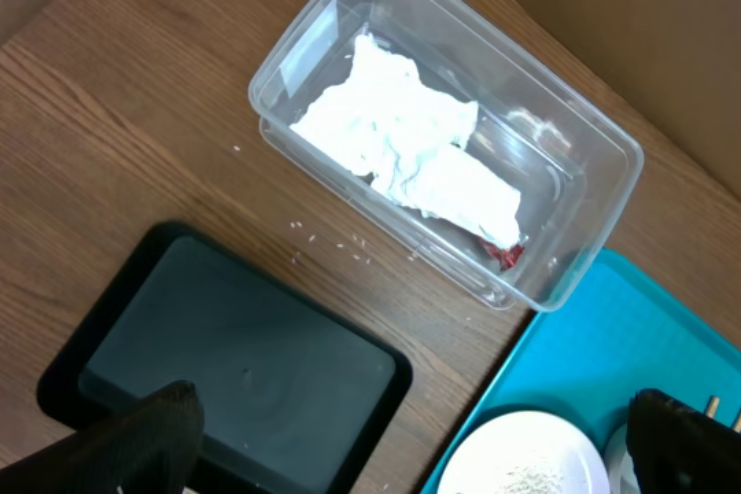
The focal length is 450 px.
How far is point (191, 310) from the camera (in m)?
0.41
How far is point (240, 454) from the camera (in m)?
0.41
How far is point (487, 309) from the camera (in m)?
0.48
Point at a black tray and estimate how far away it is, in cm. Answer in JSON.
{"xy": [194, 320], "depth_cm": 41.5}
